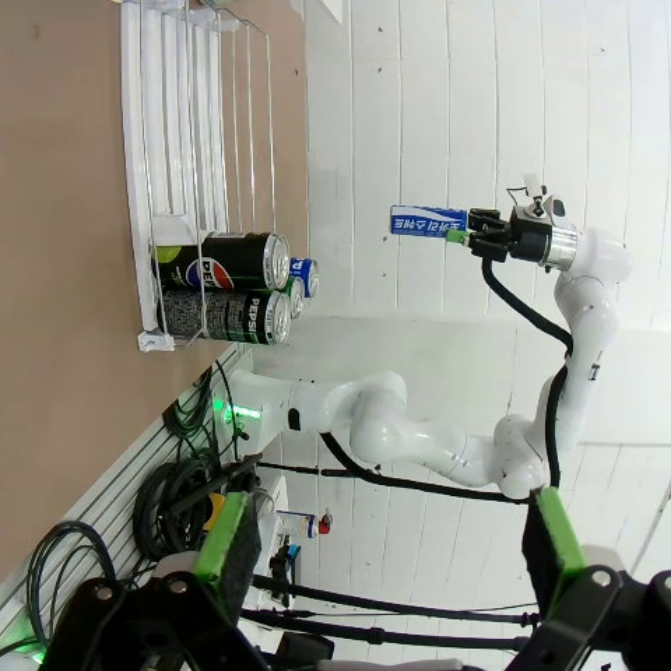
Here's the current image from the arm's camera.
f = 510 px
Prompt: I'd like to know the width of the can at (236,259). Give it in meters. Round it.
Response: 0.05

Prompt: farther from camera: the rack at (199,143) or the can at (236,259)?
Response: rack

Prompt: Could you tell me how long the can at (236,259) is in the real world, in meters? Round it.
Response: 0.13

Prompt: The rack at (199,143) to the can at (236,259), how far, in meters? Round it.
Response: 0.21

